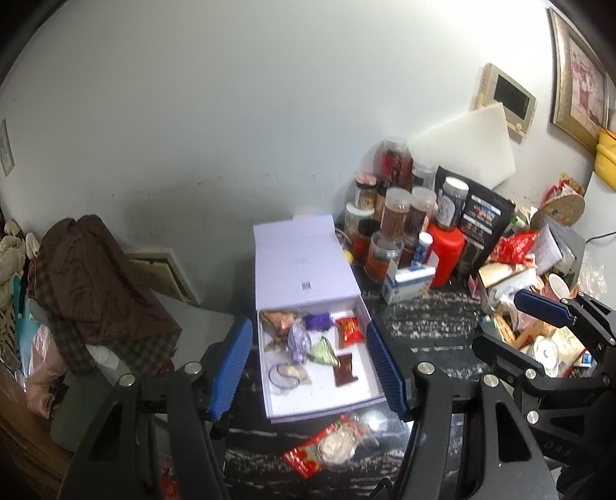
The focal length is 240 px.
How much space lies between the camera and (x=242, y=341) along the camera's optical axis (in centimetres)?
10.1

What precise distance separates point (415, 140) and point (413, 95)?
4.86 inches

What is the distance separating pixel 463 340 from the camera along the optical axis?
44.4 centimetres

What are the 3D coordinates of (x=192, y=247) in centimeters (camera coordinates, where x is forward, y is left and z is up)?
(83.3, 44.1, 5.0)

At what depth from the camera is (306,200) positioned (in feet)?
2.236

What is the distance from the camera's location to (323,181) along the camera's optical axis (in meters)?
0.636

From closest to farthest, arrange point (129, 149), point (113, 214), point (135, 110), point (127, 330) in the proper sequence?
1. point (135, 110)
2. point (129, 149)
3. point (127, 330)
4. point (113, 214)

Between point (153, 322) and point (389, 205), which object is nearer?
point (389, 205)

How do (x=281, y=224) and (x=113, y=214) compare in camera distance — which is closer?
(x=281, y=224)

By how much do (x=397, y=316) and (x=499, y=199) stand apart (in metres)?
0.380

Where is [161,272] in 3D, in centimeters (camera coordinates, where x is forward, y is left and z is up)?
(89.0, 63.4, -5.2)

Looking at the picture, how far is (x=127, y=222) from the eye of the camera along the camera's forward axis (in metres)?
0.757

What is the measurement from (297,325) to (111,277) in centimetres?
70.5

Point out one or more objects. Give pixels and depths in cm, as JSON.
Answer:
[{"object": "dark table", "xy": [431, 326], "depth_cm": 48.3}, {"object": "red packet", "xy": [351, 328], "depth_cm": 46.0}, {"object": "brown packet", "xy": [343, 370], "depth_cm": 41.6}]

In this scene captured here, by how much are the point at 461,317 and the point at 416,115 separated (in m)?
0.524

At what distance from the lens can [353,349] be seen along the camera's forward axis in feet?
1.499

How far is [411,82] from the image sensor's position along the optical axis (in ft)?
1.355

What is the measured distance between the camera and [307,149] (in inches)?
22.61
